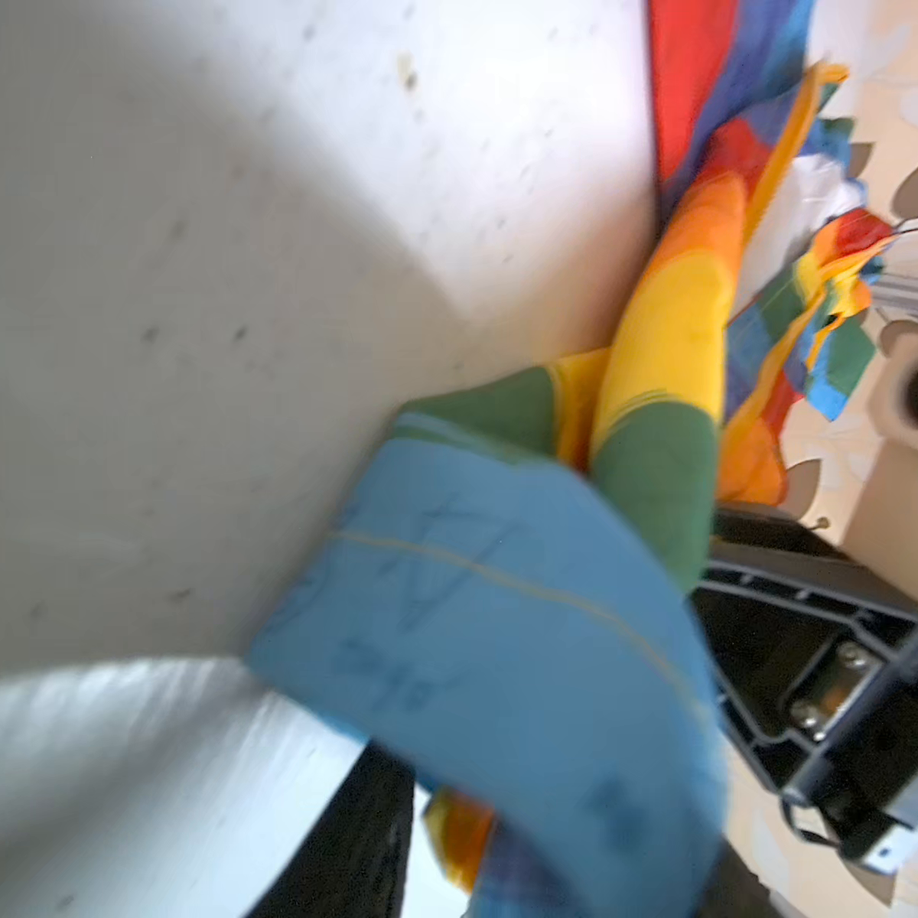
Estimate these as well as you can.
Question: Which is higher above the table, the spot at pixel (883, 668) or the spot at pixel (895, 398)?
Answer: The spot at pixel (883, 668).

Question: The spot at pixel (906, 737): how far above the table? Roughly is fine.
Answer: 0.12 m.

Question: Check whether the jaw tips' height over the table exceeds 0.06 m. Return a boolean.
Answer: False.

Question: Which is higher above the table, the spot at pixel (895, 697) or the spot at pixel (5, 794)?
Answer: The spot at pixel (895, 697).

